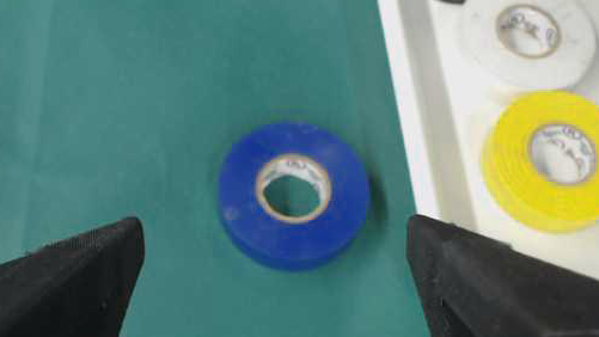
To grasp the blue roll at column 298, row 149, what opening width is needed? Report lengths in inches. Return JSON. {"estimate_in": 2.9}
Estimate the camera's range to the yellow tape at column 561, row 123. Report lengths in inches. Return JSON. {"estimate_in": 15.8}
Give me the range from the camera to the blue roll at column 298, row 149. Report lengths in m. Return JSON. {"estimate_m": 0.386}
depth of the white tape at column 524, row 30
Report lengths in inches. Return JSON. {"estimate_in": 17.3}
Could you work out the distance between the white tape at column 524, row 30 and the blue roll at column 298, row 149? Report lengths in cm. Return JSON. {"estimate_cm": 15.6}
